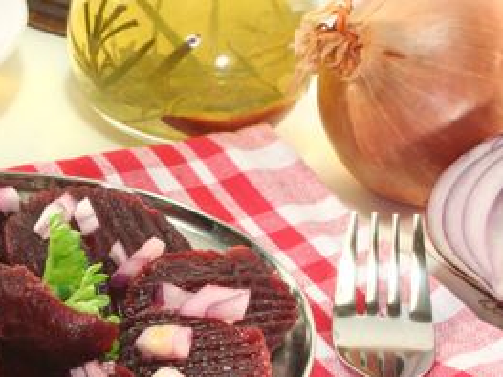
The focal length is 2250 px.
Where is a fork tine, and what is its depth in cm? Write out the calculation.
Location: (419, 276)
Edge pixels: (417, 215), (421, 320)
Size in pixels = √((421 - 417)² + (320 - 215)²) = 105 px
Real size ≈ 3.3 cm
Depth = focal length · real size / size in pixels = 2250 · 3.3 / 105 = 70.7 cm
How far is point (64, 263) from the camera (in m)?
0.62
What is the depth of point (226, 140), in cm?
80.5
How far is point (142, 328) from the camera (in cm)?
62.1
